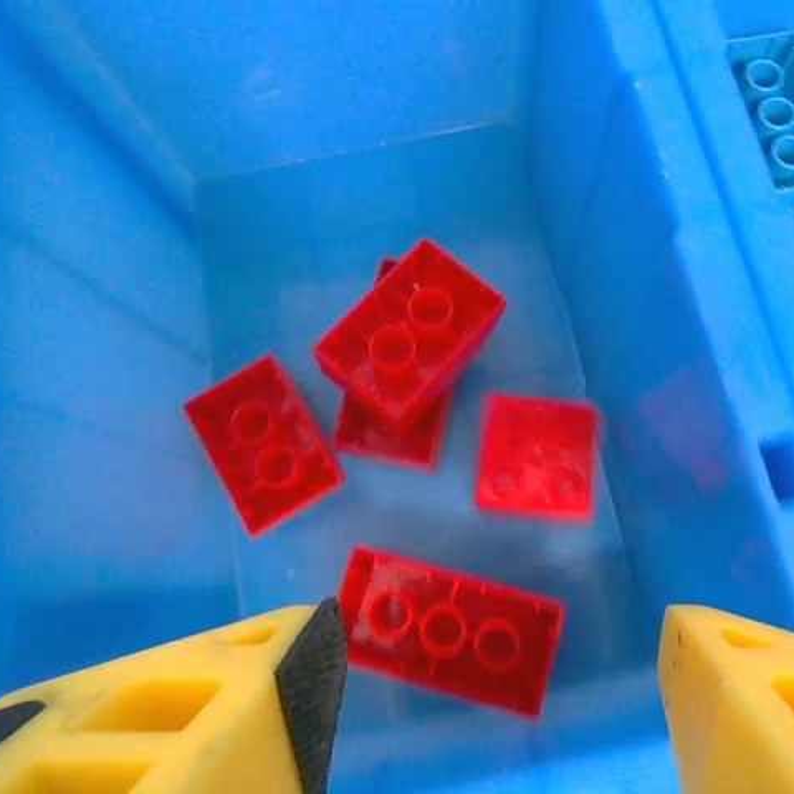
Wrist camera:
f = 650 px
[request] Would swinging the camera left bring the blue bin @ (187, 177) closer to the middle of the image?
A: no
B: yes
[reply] B
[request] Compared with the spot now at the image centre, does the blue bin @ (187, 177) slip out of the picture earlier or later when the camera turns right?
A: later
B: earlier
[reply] B
